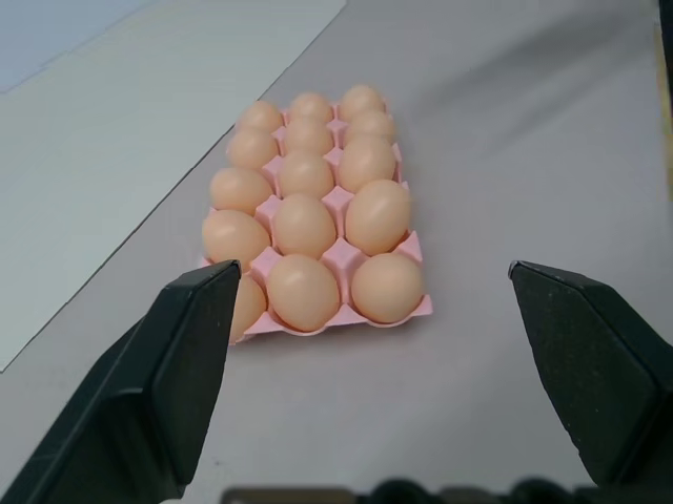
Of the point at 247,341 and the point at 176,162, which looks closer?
the point at 247,341

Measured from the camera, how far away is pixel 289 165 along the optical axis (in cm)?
28.1

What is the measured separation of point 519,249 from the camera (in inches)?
10.54

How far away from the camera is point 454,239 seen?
282 mm

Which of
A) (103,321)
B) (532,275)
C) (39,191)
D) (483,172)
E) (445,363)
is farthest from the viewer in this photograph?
(39,191)

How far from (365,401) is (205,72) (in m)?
0.465

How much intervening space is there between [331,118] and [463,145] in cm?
11.3

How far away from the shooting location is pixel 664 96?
0.358 m

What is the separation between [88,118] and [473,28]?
0.472m

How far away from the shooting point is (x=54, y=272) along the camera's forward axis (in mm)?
309

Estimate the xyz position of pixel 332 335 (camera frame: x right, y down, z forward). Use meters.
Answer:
(-0.002, 0.048, 0.242)

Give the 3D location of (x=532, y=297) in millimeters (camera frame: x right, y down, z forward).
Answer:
(44, 10, 92)

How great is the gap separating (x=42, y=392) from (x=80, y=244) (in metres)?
0.128

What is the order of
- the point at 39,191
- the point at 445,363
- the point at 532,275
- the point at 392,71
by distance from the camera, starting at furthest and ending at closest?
the point at 392,71, the point at 39,191, the point at 445,363, the point at 532,275

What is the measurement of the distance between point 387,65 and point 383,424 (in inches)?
15.57

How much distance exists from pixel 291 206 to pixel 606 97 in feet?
1.037

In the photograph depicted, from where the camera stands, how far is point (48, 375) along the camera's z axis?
248 millimetres

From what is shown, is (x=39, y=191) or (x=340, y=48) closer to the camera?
(x=39, y=191)

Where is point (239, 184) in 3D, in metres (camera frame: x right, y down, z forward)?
(-0.066, -0.048, 0.282)

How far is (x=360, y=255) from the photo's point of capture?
0.245 m

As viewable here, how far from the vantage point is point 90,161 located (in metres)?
0.410

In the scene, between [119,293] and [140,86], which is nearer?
[119,293]

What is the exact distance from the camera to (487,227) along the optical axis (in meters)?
0.285
